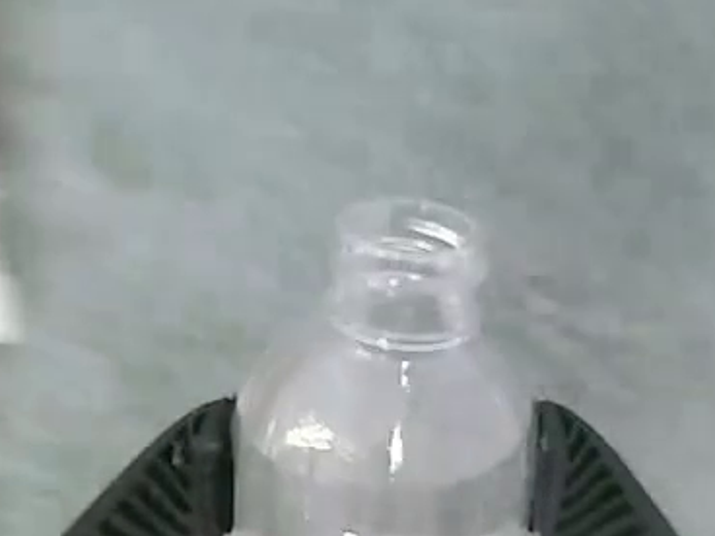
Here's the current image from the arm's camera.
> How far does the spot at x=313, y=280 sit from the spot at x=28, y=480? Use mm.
91 mm
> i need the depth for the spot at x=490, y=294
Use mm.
240 mm
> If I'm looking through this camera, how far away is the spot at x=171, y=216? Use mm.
231 mm
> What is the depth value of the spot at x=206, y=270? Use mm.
234 mm
